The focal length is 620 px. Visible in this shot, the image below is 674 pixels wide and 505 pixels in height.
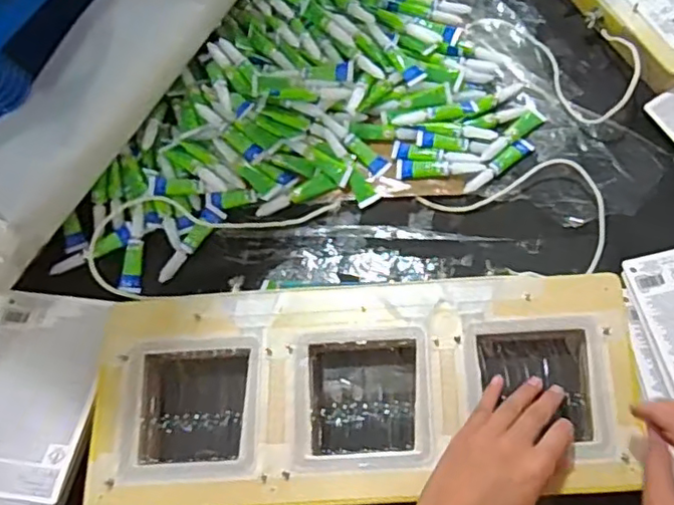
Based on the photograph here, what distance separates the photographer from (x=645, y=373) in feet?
1.53

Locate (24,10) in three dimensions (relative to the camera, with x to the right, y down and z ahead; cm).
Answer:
(-24.6, -19.5, 54.0)

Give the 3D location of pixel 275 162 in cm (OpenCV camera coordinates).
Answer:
(-5.3, -8.5, 59.6)

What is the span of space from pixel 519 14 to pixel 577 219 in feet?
0.78

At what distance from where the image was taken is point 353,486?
0.47 meters

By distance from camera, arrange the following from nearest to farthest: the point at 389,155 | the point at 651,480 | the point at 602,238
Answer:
the point at 651,480, the point at 602,238, the point at 389,155

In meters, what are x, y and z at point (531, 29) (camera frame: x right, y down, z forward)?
(0.204, -0.230, 0.615)

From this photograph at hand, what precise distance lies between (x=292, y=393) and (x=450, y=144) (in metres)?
0.27

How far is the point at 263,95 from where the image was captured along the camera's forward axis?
23.61 inches

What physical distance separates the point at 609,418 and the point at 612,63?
0.35 meters

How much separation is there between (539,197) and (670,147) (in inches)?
5.23

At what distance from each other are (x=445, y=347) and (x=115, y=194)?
1.132ft

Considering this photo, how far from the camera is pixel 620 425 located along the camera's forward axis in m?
0.44

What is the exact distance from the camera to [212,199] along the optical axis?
0.60 meters

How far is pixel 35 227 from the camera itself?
22.32 inches

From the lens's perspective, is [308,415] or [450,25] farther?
[450,25]

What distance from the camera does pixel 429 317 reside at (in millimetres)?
493

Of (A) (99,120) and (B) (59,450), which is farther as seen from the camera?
(A) (99,120)

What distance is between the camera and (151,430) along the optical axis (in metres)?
0.52

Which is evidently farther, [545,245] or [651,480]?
[545,245]

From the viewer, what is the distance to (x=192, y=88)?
62.8cm

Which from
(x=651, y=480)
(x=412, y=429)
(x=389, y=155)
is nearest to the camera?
(x=651, y=480)

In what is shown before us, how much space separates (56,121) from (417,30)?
13.13 inches
